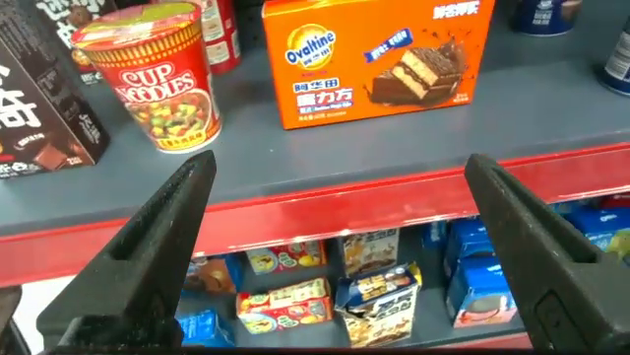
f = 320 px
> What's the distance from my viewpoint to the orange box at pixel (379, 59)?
29.3 cm
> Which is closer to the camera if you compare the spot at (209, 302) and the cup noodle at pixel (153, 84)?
The cup noodle at pixel (153, 84)
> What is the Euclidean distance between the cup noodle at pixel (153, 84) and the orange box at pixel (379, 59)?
20.1 cm
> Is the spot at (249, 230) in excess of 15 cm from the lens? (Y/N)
Y
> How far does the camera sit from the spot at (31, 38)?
26.3 cm
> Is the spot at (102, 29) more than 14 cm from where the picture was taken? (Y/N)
Y
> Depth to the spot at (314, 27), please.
27.1 cm
